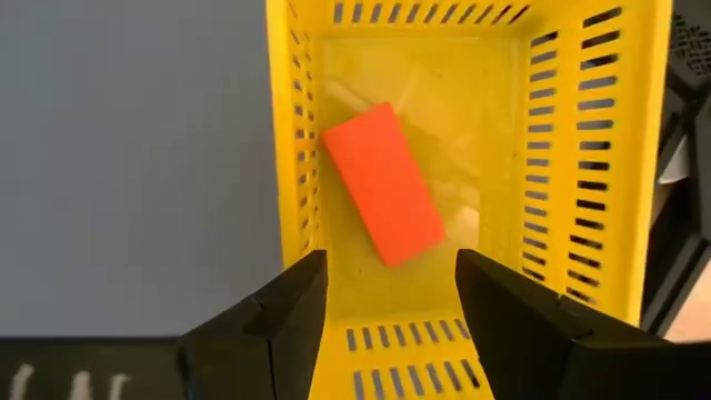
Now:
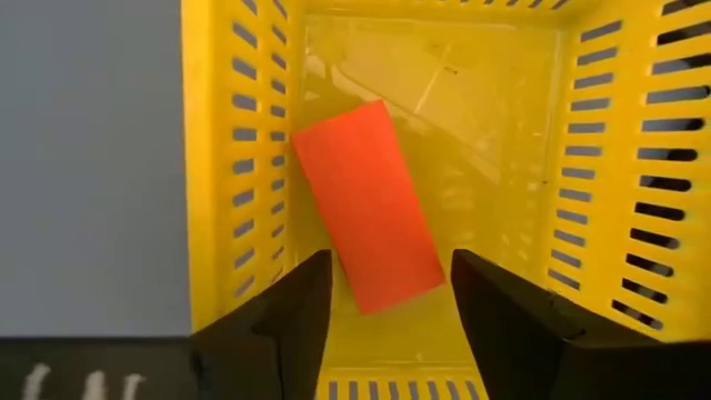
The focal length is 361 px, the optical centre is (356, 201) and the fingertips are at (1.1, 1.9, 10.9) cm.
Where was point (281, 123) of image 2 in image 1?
[312, 125]
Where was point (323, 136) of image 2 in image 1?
[347, 132]
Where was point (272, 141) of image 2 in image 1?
[310, 138]
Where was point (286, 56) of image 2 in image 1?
[311, 72]
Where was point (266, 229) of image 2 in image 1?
[312, 204]
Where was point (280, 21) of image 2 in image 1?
[308, 47]
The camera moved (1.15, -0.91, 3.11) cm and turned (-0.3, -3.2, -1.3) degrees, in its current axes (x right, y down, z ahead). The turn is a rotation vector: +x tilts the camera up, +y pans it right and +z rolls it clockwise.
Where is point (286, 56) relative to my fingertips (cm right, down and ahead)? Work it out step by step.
Match in image 1: (311, 72)
Lens distortion: small
With the camera's turn undone = (311, 72) rotated by (0.3, 3.2, 1.3) degrees = (334, 70)
Shift in x = 334 − 286 = 48 px
Pixels from centre = 334 − 356 = -22 px
Depth = (focal length × move right − pixels from centre × move ahead) / shift = (361 × 1.15 − (-22) × 3.11) / 48 = (415.15 − (-68.42)) / 48 = 483.57 / 48 = 10.1 cm
Right of the camera = (x − centre x) × depth / focal length = (286 − 356) × 10.1 / 361 = -2.0 cm
Down from the camera = (y − centre y) × depth / focal length = (56 − 201) × 10.1 / 361 = -4.1 cm
Offset = (right, down, depth) − fingertips = (-2.0, -4.1, 10.1) − (1.1, 1.9, 10.9) = (-3.1, -6.0, -0.8) cm
Between the fingers? no
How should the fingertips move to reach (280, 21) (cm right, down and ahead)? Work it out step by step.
Match in image 1: (308, 47)
Lens distortion: small
With the camera's turn undone = (308, 47) rotated by (0.3, 3.2, 1.3) degrees = (332, 45)
Shift in x = 332 − 280 = 52 px
Pixels from centre = 332 − 356 = -24 px
Depth = (focal length × move right − pixels from centre × move ahead) / shift = (361 × 1.15 − (-24) × 3.11) / 52 = (415.15 − (-74.64)) / 52 = 489.79 / 52 = 9.4 cm
Right of the camera = (x − centre x) × depth / focal length = (280 − 356) × 9.4 / 361 = -2.0 cm
Down from the camera = (y − centre y) × depth / focal length = (21 − 201) × 9.4 / 361 = -4.7 cm
Offset = (right, down, depth) − fingertips = (-2.0, -4.7, 9.4) − (1.1, 1.9, 10.9) = (-3.1, -6.6, -1.5) cm
Between the fingers? no
